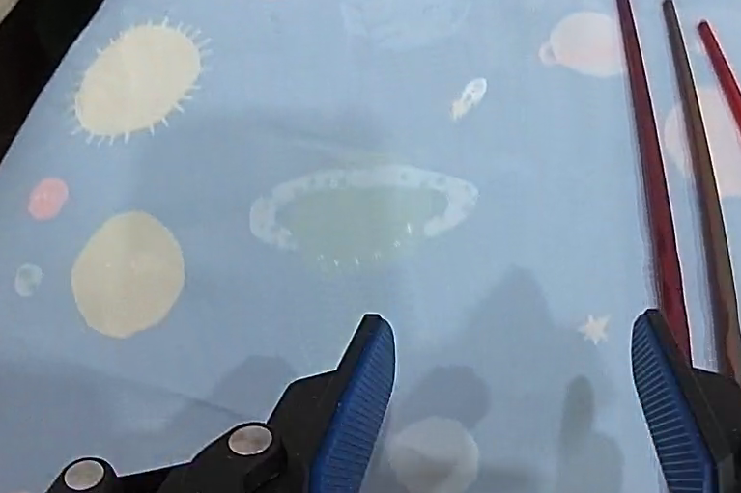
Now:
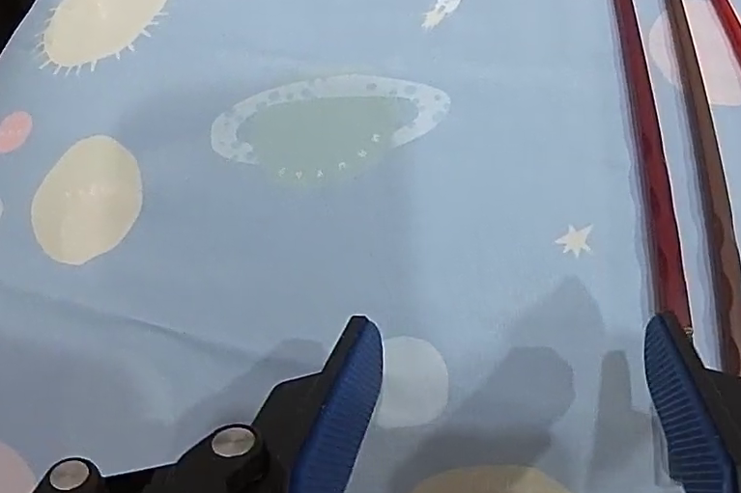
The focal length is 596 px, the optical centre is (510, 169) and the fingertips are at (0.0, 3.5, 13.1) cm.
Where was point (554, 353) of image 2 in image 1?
[570, 433]
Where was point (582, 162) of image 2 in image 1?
[600, 255]
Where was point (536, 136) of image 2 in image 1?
[558, 229]
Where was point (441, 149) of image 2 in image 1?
[470, 238]
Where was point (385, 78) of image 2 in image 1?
[416, 169]
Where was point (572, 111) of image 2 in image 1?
[592, 204]
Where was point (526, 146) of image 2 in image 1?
[548, 239]
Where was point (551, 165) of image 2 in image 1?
[572, 257]
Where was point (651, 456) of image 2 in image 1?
out of view
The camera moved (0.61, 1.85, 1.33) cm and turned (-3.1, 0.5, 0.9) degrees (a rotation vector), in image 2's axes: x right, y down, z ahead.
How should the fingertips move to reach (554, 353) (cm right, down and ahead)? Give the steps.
In image 1: (570, 433)
Lens distortion: too large to triangulate
Estimated depth: about 14.4 cm
Right of the camera: about 1.1 cm
Down from the camera: about 4.6 cm
Offset = (right, down, depth) - fingertips = (1.1, 4.6, 14.4) - (0.0, 3.5, 13.1) = (1.1, 1.1, 1.3) cm
Would closing now pinch that exact spot? maybe
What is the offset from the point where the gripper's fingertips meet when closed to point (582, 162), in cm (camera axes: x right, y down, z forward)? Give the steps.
In image 1: (600, 255)
Lens distortion: small
Corrected for the turn = (600, 255) rotated by (3.1, -0.5, -0.9) degrees = (595, 221)
Disparity in y = 221 - 162 = 59 px
Pixels from centre = 221 - 169 = 52 px
Depth = (focal length * move down - pixels from centre * move ahead) / disparity = (596 * 1.85 - 52 * 1.33) / 59 = (1102.6 - 69.16) / 59 = 1033.44 / 59 = 17.5 cm
Right of the camera = (x - centre x) * depth / focal length = (582 - 510) * 17.5 / 596 = 2.1 cm
Down from the camera = (y - centre y) * depth / focal length = (162 - 169) * 17.5 / 596 = -0.2 cm
Offset = (right, down, depth) - fingertips = (2.1, -0.2, 17.5) - (0.0, 3.5, 13.1) = (2.1, -3.7, 4.4) cm
Would closing now pinch that exact spot? no
